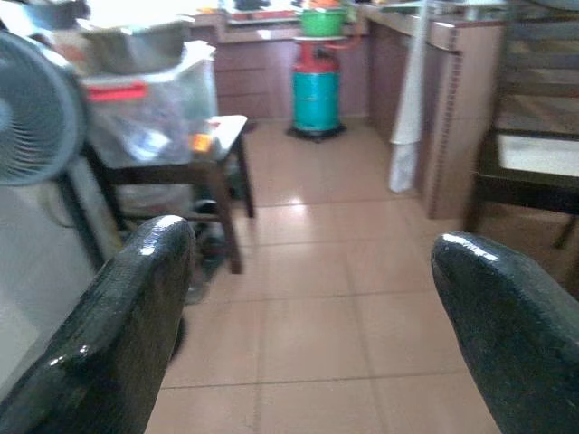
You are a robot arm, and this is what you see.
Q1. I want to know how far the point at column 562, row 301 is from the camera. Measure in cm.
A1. 6.5

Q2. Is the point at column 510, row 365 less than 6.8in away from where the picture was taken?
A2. Yep

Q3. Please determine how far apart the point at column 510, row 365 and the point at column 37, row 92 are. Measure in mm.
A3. 720

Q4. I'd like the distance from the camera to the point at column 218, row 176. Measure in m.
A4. 1.029

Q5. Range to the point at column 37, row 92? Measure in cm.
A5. 58.7

